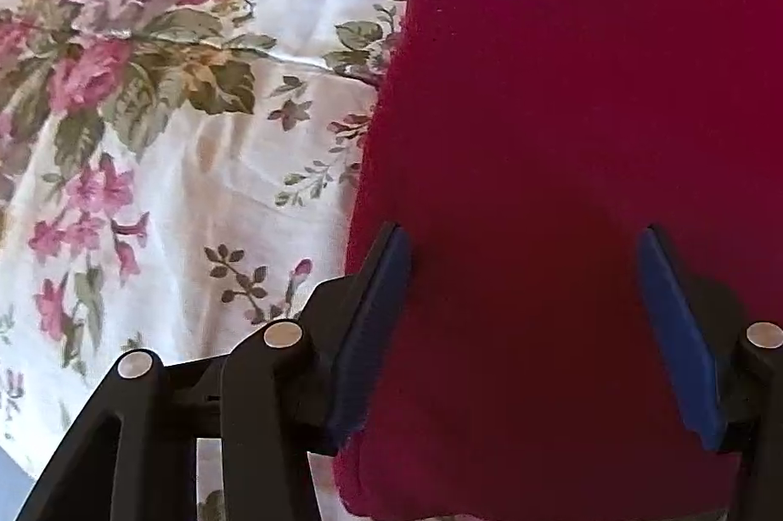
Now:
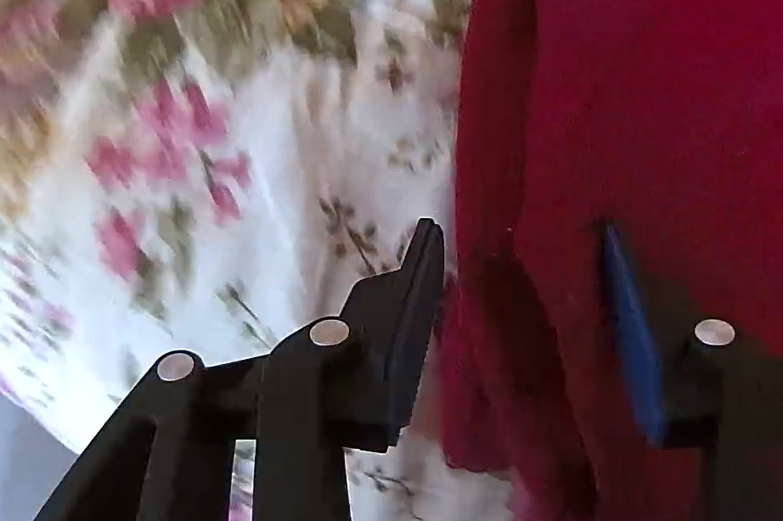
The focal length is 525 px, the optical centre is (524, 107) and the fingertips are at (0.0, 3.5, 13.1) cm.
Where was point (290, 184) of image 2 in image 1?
[179, 236]
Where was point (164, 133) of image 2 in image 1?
[84, 207]
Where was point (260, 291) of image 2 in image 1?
[154, 340]
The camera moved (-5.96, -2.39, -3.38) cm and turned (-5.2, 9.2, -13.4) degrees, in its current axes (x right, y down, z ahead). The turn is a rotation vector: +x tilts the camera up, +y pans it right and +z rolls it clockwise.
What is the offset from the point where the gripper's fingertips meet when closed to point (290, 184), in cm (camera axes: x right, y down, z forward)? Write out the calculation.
In image 1: (179, 236)
Lens distortion: too large to triangulate
Depth ≈ 15.3 cm
Right of the camera ≈ -7.4 cm
Down from the camera ≈ 2.4 cm
From the fingertips = (right, down, depth) - fingertips = (-7.4, 2.4, 15.3) - (0.0, 3.5, 13.1) = (-7.4, -1.1, 2.2) cm
Is that point where the fingertips would close? no
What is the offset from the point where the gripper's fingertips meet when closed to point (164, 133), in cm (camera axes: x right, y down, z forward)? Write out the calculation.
In image 1: (84, 207)
Lens distortion: too large to triangulate
Depth ≈ 14.2 cm
Right of the camera ≈ -11.8 cm
Down from the camera ≈ 0.8 cm
From the fingertips = (right, down, depth) - fingertips = (-11.8, 0.8, 14.2) - (0.0, 3.5, 13.1) = (-11.8, -2.7, 1.1) cm
Is that point where the fingertips would close? no
